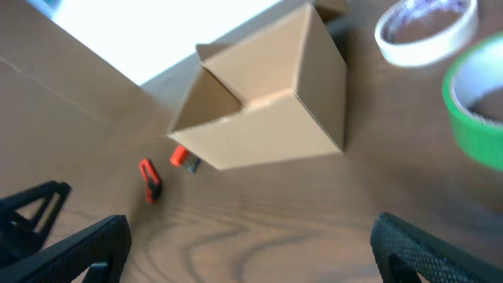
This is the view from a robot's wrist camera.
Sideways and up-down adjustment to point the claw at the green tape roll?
Move the gripper 17.5 centimeters to the right and 3.4 centimeters up.
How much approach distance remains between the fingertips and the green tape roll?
Roughly 13.0 centimeters.
